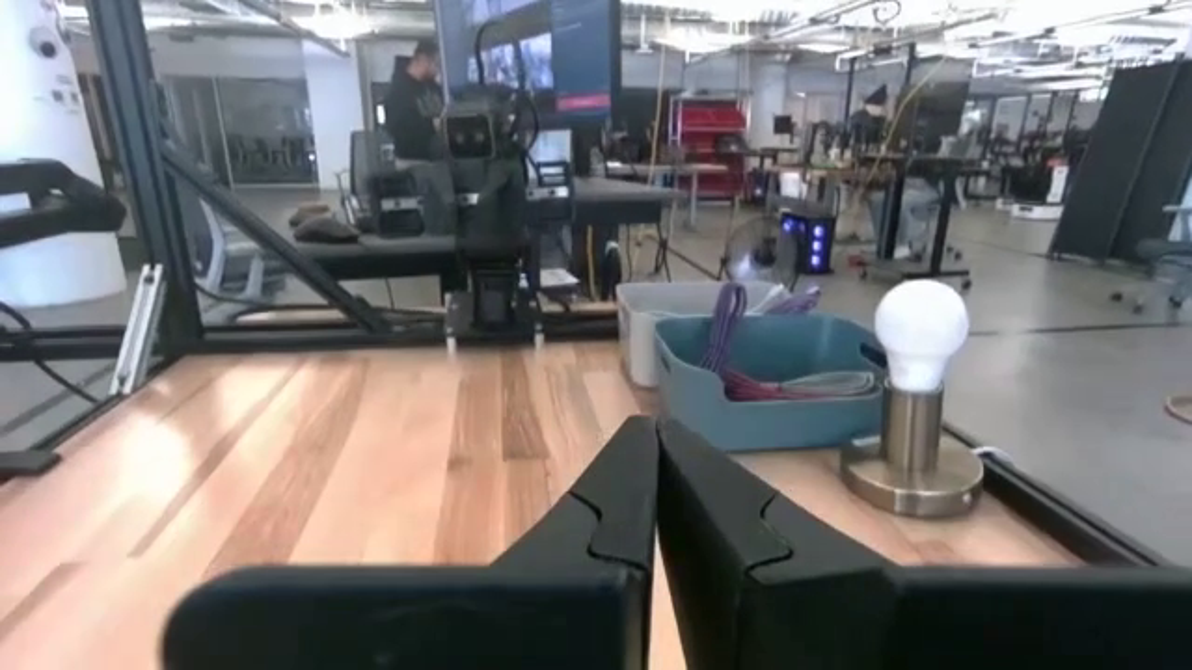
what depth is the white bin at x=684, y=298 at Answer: 0.729 metres
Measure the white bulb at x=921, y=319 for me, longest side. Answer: 0.076 metres
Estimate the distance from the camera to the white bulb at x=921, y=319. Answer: 0.399 metres
